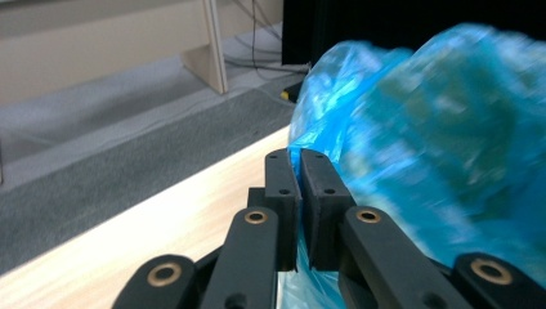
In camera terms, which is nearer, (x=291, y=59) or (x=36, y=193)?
(x=36, y=193)

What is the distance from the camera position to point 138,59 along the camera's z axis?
1353 millimetres

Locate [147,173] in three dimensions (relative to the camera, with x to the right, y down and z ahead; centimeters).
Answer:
(-57.1, 8.3, 126.8)

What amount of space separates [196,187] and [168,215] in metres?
0.052

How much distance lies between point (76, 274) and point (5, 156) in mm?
1527

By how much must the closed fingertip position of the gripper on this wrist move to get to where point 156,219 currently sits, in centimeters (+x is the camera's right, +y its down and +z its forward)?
(-15.1, 7.1, 22.5)

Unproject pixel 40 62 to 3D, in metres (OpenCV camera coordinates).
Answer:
(-0.945, -0.377, 1.128)

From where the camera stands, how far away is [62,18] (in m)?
1.094

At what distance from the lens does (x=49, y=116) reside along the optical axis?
1.596 metres

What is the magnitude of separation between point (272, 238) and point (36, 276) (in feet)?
1.159

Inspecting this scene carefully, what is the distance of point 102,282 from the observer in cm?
28.4

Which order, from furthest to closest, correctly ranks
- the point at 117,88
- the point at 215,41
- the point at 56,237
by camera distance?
the point at 117,88, the point at 215,41, the point at 56,237

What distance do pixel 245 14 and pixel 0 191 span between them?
4.671 feet

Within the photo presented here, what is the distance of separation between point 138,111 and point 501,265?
180.0 cm

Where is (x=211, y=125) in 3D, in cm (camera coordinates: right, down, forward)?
(-33.2, -16.0, 152.2)

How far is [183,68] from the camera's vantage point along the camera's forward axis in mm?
2009

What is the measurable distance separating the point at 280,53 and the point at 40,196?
1633 millimetres

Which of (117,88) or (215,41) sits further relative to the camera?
(117,88)

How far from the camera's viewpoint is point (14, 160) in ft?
4.367

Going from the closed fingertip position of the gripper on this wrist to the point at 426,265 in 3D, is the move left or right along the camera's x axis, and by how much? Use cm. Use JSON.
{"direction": "right", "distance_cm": 2.0}

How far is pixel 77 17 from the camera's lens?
1122 mm

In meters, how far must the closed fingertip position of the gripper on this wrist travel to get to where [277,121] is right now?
1.430

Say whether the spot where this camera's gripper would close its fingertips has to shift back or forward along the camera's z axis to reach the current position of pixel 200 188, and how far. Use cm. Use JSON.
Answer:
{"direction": "forward", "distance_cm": 25.9}

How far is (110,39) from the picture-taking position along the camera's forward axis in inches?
48.43

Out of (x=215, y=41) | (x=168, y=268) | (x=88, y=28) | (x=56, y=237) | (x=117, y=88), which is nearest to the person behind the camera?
(x=168, y=268)

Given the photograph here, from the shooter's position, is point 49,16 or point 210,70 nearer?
point 49,16

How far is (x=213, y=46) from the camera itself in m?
1.541
